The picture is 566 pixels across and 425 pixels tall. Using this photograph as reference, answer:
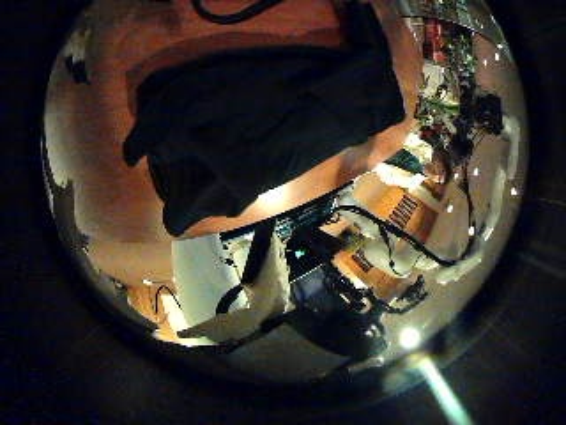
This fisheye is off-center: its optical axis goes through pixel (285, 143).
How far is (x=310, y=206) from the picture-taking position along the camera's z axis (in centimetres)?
45.4

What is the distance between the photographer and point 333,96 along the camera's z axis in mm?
203

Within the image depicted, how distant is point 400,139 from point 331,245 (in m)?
0.65

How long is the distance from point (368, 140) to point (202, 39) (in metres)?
0.44

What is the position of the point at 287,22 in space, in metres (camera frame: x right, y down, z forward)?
(0.003, -0.155, 0.134)

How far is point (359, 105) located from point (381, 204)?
19.745 feet

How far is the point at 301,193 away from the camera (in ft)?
0.97

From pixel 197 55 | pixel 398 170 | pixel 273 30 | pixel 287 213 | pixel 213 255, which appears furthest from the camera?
pixel 398 170

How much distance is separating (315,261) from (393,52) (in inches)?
30.05

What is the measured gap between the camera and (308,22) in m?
0.14

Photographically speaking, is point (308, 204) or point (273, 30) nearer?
point (273, 30)

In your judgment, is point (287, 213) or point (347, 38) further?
point (287, 213)

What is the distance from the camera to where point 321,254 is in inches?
16.93

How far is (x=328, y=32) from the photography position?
16.4cm

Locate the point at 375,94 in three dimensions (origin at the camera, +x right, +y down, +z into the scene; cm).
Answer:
(20.1, -10.8, 25.1)

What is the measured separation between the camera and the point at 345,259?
10.834ft

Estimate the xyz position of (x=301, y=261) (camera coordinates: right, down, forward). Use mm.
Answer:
(66, 472, 423)

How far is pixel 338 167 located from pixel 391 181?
1.12 metres

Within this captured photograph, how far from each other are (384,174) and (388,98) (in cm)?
105.9

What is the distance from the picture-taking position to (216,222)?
20.8cm

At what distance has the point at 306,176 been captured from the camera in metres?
0.28

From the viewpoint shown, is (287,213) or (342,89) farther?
(287,213)

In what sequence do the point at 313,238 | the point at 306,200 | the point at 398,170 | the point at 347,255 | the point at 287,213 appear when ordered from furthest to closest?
1. the point at 347,255
2. the point at 398,170
3. the point at 313,238
4. the point at 287,213
5. the point at 306,200
